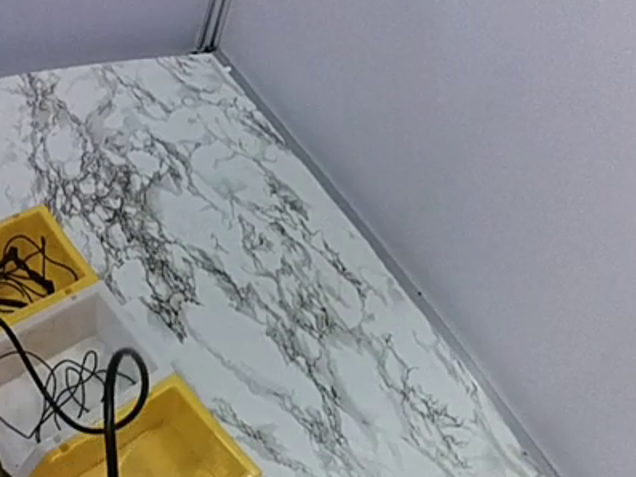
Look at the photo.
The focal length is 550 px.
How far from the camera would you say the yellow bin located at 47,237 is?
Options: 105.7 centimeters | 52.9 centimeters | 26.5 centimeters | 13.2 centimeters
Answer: 52.9 centimeters
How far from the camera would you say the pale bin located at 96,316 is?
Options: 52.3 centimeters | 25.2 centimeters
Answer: 52.3 centimeters
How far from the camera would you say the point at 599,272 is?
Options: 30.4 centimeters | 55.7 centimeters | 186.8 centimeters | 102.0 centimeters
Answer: 55.7 centimeters
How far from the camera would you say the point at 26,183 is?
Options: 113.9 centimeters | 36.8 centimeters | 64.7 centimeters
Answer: 64.7 centimeters
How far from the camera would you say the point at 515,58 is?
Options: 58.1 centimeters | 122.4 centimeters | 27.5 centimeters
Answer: 58.1 centimeters
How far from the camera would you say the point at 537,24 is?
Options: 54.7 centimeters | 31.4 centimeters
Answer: 54.7 centimeters
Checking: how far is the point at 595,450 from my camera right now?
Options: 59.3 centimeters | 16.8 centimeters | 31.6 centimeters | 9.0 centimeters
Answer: 59.3 centimeters
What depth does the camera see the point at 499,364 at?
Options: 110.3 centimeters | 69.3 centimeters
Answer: 69.3 centimeters
